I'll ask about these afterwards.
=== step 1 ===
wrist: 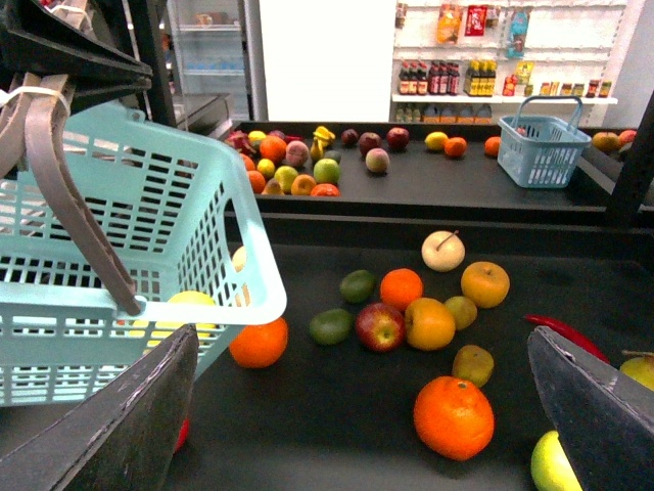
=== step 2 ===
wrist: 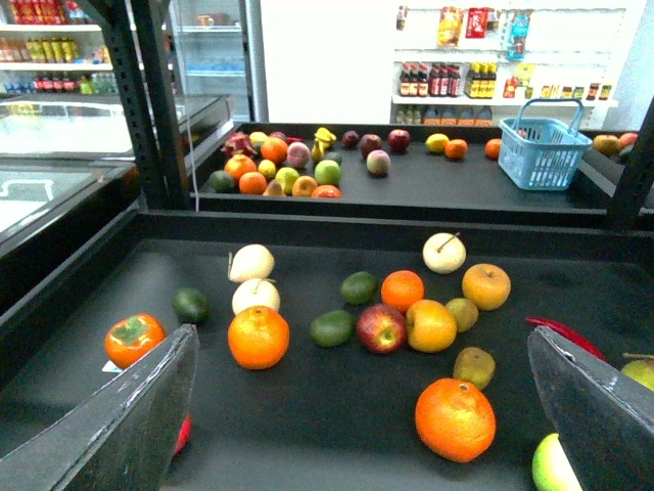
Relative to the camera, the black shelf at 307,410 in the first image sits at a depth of 56.6 cm.
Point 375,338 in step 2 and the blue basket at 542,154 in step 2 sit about 88.9 cm from each other.
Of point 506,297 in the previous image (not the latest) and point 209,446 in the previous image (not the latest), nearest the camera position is point 209,446 in the previous image (not the latest).
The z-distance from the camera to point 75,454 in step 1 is 6.1 cm.
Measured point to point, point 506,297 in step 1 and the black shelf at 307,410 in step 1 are 44.5 cm apart.
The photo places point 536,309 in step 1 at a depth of 74.5 cm.
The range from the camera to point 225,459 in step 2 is 51.0 cm.
